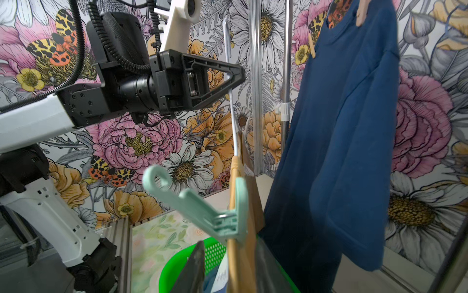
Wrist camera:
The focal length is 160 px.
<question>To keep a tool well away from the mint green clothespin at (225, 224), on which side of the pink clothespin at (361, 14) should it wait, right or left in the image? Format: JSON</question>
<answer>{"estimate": "right"}</answer>
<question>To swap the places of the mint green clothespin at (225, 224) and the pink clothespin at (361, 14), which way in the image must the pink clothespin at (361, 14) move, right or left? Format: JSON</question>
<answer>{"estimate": "left"}</answer>
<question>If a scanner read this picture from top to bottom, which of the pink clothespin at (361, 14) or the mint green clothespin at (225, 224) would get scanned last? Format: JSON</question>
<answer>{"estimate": "the mint green clothespin"}</answer>
